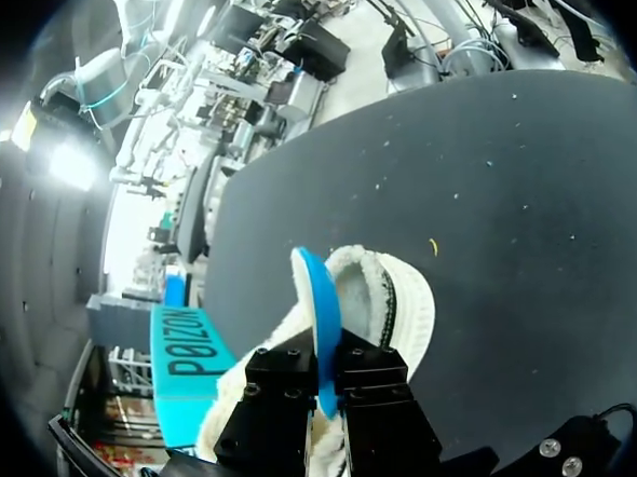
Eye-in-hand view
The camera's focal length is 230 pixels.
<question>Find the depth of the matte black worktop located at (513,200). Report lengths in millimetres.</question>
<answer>That's 100 mm.</answer>
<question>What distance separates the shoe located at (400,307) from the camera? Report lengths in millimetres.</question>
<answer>Around 112 mm.</answer>
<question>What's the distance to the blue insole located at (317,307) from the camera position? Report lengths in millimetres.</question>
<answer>Looks like 94 mm.</answer>
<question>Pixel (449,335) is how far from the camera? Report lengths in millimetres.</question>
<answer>Close to 117 mm.</answer>
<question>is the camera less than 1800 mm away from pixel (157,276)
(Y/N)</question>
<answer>N.</answer>
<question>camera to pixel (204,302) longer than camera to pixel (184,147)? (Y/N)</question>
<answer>N.</answer>
